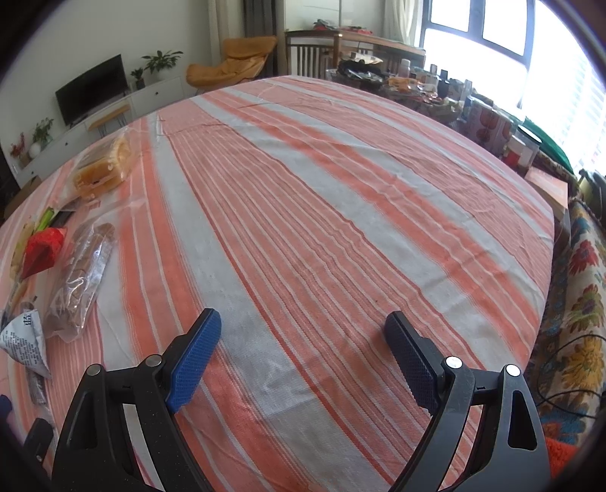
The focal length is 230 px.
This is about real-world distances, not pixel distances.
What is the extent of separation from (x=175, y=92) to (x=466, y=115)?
2655 millimetres

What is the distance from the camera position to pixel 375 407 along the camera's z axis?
0.088 metres

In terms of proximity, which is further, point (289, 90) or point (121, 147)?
point (289, 90)

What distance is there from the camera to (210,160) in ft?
0.724

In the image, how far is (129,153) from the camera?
0.712 feet

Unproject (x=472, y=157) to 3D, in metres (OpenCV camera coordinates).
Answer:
(0.242, -0.131, 0.244)

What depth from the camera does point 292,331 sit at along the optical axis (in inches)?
4.50

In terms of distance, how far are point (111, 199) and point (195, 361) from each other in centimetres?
22.4

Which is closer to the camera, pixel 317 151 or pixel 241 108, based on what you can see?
pixel 317 151

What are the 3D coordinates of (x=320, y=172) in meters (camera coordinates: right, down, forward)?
(0.018, -0.070, 0.200)

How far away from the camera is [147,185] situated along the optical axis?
0.662 feet

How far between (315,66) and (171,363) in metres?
2.198

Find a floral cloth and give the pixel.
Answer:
(576, 303)

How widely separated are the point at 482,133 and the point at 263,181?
0.618 meters

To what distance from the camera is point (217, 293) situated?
0.127m

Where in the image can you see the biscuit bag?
(81,273)

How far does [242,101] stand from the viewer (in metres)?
0.359

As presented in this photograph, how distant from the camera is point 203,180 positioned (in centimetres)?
19.8

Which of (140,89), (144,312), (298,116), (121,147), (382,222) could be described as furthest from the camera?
(140,89)
